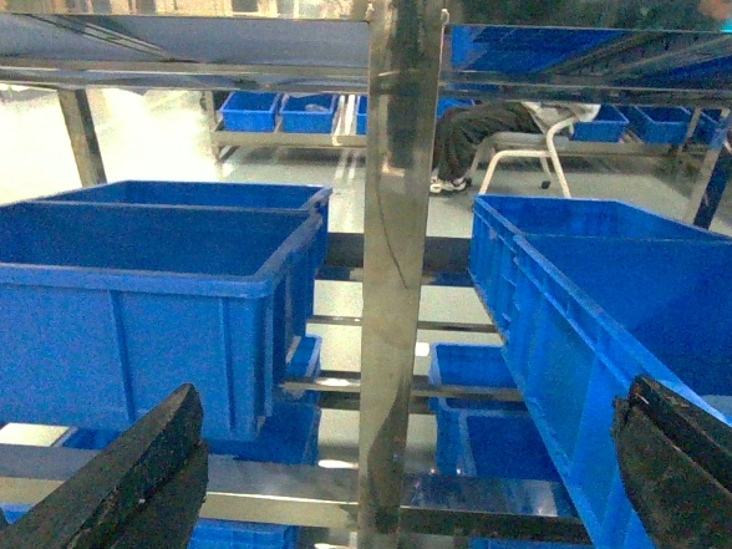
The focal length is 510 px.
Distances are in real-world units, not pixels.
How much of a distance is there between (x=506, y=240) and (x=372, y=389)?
42.4 centimetres

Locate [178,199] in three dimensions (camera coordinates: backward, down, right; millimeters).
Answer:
(-1083, -160, -400)

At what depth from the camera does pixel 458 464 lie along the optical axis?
2.969 feet

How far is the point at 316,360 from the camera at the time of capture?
1225 millimetres

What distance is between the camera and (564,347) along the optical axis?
18.41 inches

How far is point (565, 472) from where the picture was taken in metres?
0.43

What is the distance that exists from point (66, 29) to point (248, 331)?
26.2 cm

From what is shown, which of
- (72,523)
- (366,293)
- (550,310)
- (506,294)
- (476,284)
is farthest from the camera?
(476,284)

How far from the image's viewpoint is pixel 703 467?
78mm

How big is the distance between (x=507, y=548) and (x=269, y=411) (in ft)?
1.38

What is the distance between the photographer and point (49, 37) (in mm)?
406

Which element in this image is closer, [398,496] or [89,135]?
[398,496]

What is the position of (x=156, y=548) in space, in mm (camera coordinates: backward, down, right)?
(-82, 45, -35)

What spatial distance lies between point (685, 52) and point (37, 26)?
0.48 meters

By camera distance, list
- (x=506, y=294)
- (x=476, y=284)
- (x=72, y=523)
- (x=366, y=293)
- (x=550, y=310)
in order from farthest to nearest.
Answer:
(x=476, y=284) > (x=506, y=294) > (x=550, y=310) > (x=366, y=293) > (x=72, y=523)

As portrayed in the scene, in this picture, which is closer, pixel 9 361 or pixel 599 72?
pixel 9 361

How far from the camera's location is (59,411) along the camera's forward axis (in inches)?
19.32

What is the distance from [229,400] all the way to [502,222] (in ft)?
1.64

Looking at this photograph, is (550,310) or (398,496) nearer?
(398,496)

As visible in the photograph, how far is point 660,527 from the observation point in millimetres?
83

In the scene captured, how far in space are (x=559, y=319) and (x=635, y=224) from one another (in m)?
0.65

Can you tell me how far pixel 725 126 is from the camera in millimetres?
963

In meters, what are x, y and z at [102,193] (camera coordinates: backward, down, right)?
(-1.010, -0.161, -0.524)
